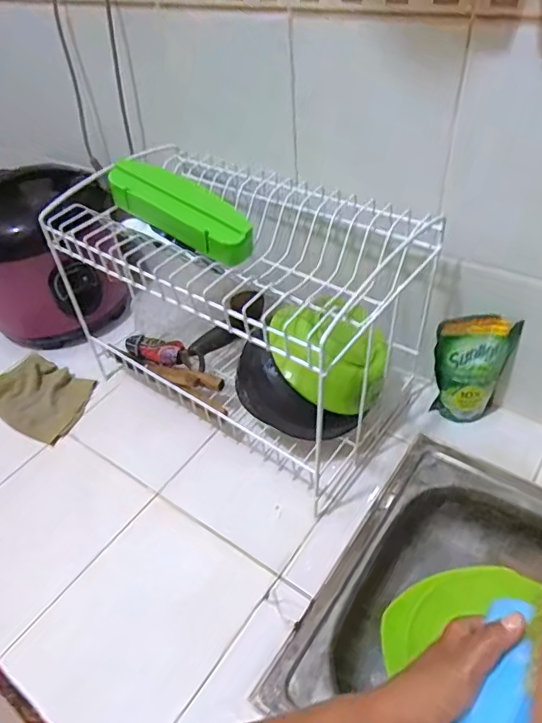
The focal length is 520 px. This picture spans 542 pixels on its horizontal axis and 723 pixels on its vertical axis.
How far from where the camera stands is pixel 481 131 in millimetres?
536

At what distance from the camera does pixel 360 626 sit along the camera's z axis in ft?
2.031

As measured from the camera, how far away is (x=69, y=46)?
769mm

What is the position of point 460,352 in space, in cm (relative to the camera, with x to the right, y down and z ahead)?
(23.9, -1.2, 65.1)

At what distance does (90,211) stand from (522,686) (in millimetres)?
656

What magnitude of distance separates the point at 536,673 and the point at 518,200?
0.453m

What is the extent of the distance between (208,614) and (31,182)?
0.653 metres

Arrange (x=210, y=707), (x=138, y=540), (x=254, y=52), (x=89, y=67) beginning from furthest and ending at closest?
(x=89, y=67)
(x=254, y=52)
(x=138, y=540)
(x=210, y=707)

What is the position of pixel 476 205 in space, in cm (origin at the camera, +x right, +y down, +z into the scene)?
(23.6, -17.9, 59.2)

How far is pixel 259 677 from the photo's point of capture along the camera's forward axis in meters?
0.520

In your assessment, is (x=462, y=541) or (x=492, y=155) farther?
(x=462, y=541)

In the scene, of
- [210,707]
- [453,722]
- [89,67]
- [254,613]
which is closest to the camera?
[453,722]

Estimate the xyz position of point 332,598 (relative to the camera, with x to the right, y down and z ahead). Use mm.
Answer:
(68, 263, 571)

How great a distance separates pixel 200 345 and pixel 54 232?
253 millimetres

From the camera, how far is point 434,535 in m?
0.697

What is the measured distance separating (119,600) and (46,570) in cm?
23.9

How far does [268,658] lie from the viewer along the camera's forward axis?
532 millimetres

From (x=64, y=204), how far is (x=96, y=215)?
0.133ft

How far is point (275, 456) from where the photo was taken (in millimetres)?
676

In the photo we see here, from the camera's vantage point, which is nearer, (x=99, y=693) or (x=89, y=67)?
(x=99, y=693)

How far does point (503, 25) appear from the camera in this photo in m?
0.465

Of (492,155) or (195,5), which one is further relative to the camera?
(195,5)

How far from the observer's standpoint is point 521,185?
1.814ft
